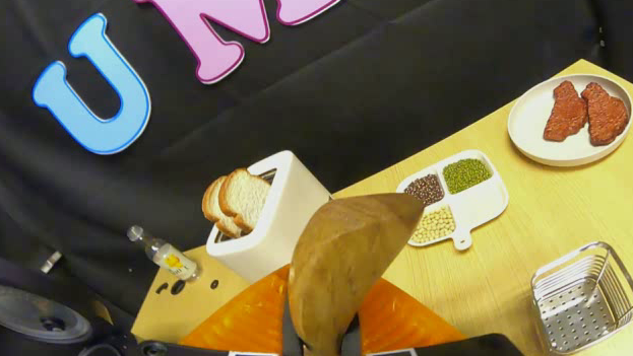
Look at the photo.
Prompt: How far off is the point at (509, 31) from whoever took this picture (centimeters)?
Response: 56.5 cm

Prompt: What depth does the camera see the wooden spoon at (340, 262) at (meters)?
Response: 0.104 m

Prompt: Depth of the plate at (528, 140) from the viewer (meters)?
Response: 0.424 m

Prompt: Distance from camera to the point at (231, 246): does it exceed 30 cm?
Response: yes

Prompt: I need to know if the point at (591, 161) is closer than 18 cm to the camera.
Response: no

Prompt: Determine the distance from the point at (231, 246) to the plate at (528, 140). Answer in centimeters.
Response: 46.7 cm

